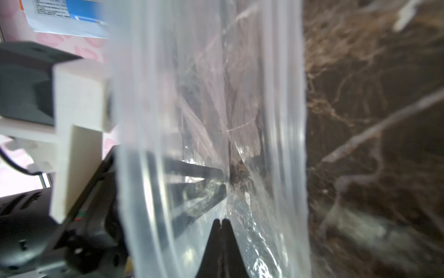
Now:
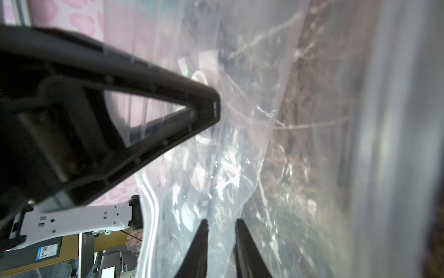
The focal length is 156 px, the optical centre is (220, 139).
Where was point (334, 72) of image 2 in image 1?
[242, 82]
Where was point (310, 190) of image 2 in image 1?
[245, 183]
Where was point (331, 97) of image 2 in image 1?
[243, 103]
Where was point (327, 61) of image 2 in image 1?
[237, 73]
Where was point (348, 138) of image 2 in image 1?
[256, 135]
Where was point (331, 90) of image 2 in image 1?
[242, 96]
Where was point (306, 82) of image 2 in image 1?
[229, 91]
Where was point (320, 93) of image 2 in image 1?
[237, 100]
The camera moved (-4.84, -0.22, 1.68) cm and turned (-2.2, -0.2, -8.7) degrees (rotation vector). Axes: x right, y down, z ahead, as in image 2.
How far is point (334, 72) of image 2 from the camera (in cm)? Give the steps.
Match in image 1: (242, 82)
Lens distortion: small, but non-square pixels can throw off triangulation
Depth: about 9.7 cm
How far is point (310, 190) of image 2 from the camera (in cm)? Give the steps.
Match in image 1: (245, 183)
Lens distortion: small
Corrected for the turn = (245, 183) rotated by (2.2, 0.2, 8.7) degrees = (239, 180)
Shift in x = 239 - 310 = -71 px
Pixels from centre = 239 - 220 = 19 px
Depth = (focal length * move right - pixels from centre * move ahead) / shift = (156 * (-4.84) - 19 * 1.68) / (-71) = (-755.04 - 31.92) / (-71) = -786.96 / (-71) = 11.1 cm
